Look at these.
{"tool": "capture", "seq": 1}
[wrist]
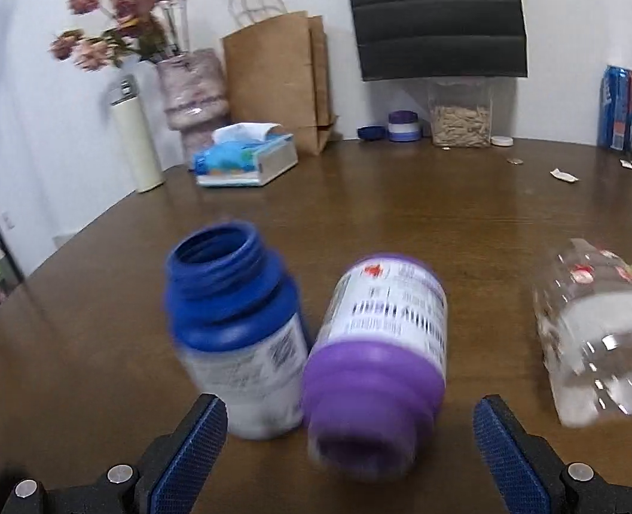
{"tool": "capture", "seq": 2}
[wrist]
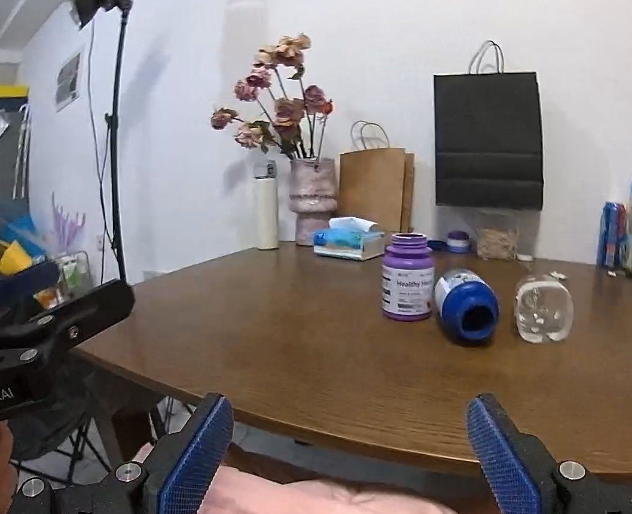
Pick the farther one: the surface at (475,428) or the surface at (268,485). surface at (268,485)
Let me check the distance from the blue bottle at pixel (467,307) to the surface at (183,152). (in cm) 122.5
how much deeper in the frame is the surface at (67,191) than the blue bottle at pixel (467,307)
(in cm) 141.8
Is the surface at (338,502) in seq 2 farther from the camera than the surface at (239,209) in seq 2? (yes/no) no
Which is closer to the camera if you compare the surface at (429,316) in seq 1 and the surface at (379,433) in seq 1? surface at (379,433) in seq 1
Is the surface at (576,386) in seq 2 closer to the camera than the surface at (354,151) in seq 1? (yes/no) yes
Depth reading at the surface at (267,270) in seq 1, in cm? 15.2
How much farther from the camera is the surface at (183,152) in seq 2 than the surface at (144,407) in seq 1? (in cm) 106.9
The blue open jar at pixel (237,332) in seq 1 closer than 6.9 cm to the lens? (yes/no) no
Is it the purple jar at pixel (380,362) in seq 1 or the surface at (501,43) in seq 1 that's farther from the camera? surface at (501,43) in seq 1
